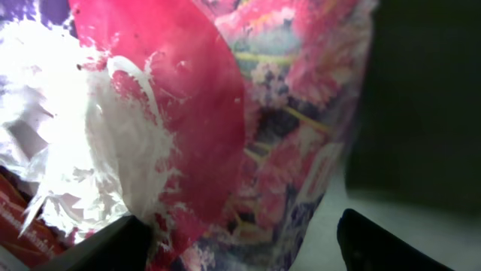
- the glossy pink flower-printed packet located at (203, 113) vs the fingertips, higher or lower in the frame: Higher
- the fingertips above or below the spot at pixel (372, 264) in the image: Above
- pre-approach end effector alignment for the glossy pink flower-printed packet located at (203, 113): Left 0.7 centimetres; up 5.4 centimetres
